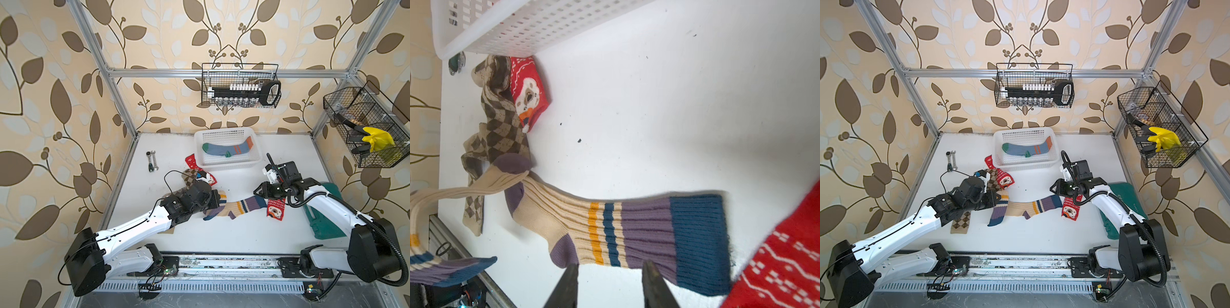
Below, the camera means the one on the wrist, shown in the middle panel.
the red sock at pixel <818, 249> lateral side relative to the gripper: Right
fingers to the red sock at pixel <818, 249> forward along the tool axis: 0.9in
